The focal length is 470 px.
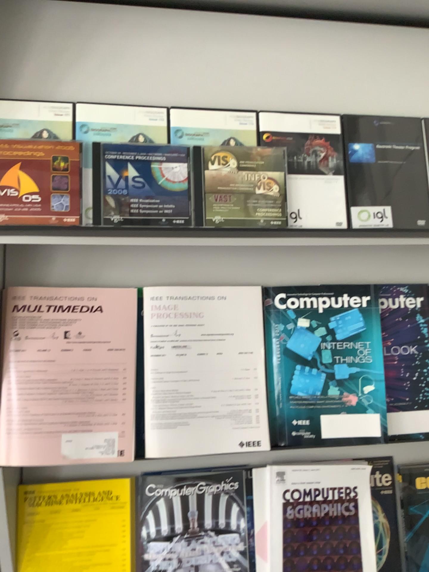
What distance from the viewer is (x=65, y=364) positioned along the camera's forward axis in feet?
2.49

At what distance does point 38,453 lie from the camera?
731 mm

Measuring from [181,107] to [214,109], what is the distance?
52 mm

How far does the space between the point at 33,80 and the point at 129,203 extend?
0.79ft

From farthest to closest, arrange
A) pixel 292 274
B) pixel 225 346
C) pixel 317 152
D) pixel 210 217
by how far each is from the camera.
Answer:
pixel 292 274, pixel 225 346, pixel 317 152, pixel 210 217

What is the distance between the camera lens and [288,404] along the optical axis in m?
0.82

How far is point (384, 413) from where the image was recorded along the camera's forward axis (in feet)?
2.74

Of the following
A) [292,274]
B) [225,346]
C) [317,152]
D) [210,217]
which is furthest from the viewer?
[292,274]

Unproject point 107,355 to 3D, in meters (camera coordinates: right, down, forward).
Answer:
(-0.17, 0.12, 0.78)

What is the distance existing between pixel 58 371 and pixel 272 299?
0.38m

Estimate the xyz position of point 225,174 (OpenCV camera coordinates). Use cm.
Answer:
(2, -16, 70)

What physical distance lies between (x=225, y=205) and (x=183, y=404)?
13.0 inches

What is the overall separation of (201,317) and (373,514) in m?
0.55

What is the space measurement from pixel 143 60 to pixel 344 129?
33 centimetres

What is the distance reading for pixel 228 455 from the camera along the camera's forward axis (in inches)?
36.1

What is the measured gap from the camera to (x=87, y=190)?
0.68m

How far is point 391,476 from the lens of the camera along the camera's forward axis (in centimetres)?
98

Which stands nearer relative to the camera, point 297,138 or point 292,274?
point 297,138

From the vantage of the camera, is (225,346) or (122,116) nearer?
(122,116)

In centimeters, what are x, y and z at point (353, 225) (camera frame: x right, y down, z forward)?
(22, -8, 73)

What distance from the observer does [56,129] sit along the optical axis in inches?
26.8

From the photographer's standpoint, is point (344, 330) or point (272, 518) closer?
point (344, 330)

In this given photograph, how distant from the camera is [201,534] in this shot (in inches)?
35.2
